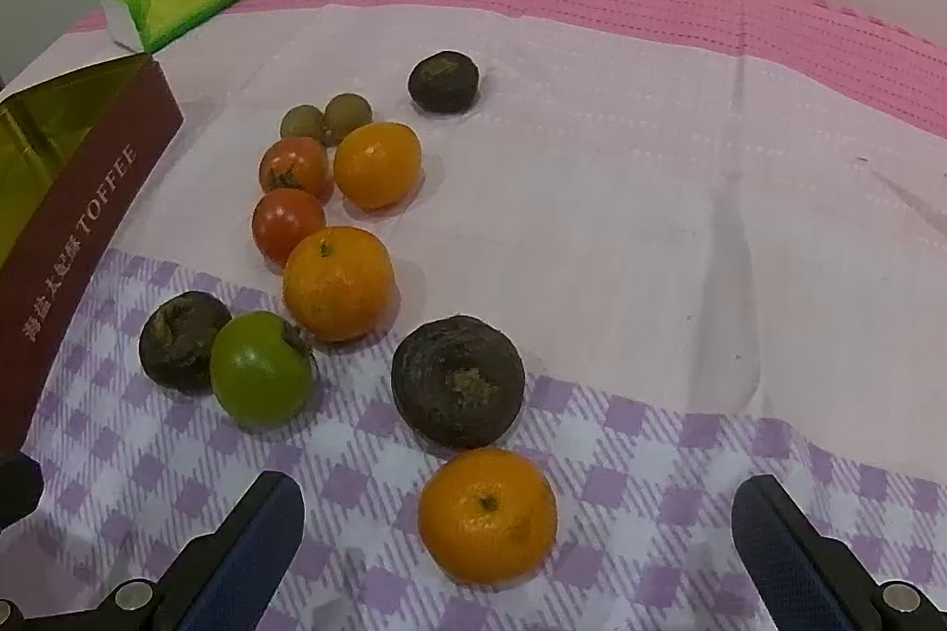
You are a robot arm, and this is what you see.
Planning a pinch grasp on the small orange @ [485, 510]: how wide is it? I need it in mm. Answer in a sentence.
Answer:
The small orange @ [485, 510] measures 37 millimetres across.
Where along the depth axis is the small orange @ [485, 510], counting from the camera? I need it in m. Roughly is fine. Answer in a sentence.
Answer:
From the lens, the small orange @ [485, 510] is about 0.14 metres away.
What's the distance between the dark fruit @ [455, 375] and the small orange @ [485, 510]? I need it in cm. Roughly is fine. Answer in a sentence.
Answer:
Measured in 3D, the distance from the dark fruit @ [455, 375] to the small orange @ [485, 510] is 4 centimetres.
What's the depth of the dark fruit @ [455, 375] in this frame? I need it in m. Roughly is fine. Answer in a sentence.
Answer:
In this image, the depth of the dark fruit @ [455, 375] is roughly 0.16 metres.
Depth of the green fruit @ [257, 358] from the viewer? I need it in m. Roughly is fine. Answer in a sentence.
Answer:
The range from the camera to the green fruit @ [257, 358] is 0.16 metres.
